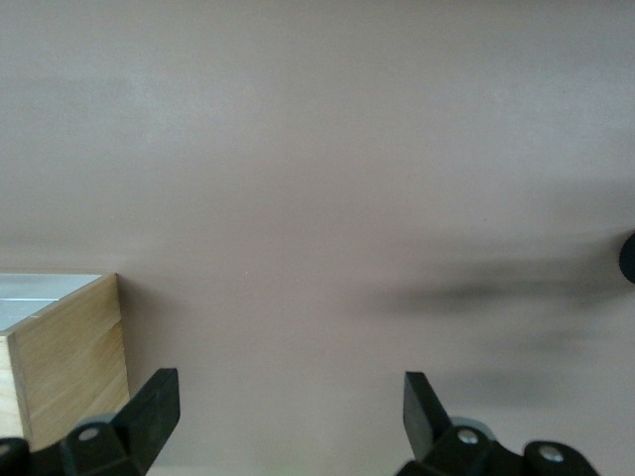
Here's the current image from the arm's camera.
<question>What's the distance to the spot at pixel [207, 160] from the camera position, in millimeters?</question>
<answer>525 mm.</answer>
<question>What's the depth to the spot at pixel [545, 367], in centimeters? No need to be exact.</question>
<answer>60 cm.</answer>
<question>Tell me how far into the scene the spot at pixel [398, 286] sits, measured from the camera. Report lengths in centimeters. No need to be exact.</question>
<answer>57 cm.</answer>
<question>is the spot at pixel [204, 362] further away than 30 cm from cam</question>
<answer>Yep.</answer>
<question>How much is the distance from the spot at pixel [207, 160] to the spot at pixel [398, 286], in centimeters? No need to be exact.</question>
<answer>33 cm.</answer>
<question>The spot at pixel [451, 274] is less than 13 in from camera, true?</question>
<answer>Nope.</answer>
